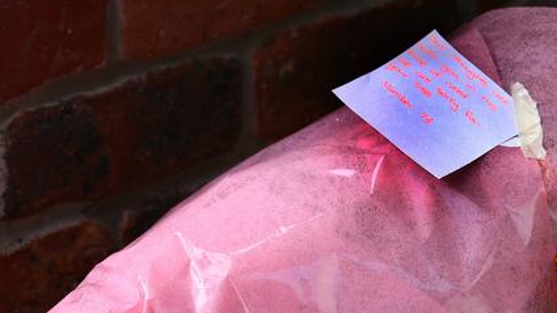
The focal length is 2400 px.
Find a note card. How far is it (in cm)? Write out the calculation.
Pixel: (434, 106)
Opposite edges: (334, 89), (517, 132)
Size in pixels = √((517 - 334)² + (132 - 89)²) = 188 px
Real size ≈ 12.0 cm
Distance from the camera = focal length × real size / size in pixels = 2400 × 12.0 / 188 = 153.2 cm
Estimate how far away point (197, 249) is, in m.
1.448
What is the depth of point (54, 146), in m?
1.566
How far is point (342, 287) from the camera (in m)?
1.448
